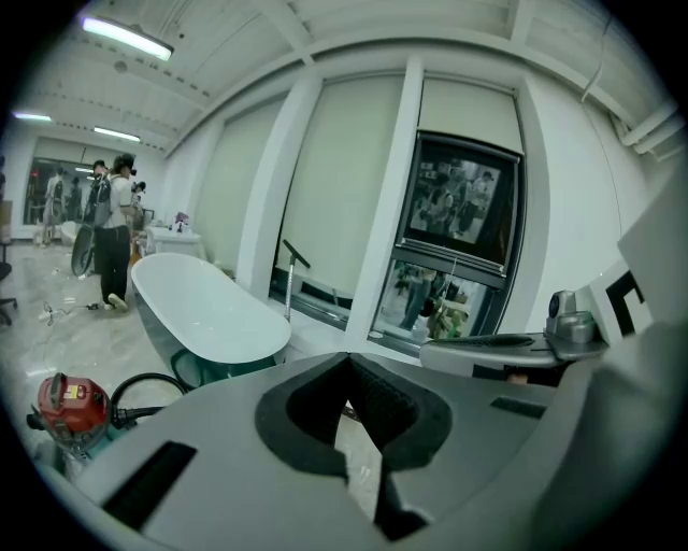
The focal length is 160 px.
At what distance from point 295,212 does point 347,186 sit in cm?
45.8

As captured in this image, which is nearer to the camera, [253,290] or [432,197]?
[432,197]

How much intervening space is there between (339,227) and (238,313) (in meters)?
0.947

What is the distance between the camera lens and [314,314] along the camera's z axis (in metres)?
1.233

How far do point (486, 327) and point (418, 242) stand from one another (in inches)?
28.20

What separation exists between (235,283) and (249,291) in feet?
0.442

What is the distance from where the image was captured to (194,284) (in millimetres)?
1029

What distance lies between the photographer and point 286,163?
1083 mm

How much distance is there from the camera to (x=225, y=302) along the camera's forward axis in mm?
1079

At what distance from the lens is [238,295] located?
1.077 metres

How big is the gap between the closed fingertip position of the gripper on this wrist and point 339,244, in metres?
0.975

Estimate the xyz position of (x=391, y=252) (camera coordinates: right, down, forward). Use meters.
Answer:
(0.289, -0.133, 0.986)

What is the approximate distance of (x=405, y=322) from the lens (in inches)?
42.29

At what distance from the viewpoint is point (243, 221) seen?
139.7 cm

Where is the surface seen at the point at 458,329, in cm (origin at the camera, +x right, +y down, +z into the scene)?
(77.0, 38.4, 94.4)

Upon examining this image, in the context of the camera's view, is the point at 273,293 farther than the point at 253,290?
Yes

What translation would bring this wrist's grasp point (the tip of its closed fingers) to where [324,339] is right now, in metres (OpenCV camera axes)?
(-0.142, 0.360, 0.861)

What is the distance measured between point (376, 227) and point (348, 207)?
36.8cm

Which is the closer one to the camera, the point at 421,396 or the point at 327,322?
the point at 421,396

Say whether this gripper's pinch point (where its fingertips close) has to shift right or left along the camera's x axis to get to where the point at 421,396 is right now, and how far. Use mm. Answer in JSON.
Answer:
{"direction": "right", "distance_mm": 22}

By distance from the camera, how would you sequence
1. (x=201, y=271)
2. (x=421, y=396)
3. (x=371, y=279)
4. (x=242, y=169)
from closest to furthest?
(x=421, y=396), (x=371, y=279), (x=201, y=271), (x=242, y=169)

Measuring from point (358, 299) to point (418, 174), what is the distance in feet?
2.921

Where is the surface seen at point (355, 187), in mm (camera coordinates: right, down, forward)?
(64, -560, 983)

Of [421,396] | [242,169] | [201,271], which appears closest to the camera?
[421,396]

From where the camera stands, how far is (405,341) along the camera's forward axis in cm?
104.0

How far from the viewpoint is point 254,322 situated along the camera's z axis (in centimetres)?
96.7

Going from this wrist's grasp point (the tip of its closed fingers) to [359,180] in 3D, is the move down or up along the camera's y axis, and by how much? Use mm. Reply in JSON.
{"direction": "up", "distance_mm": 662}
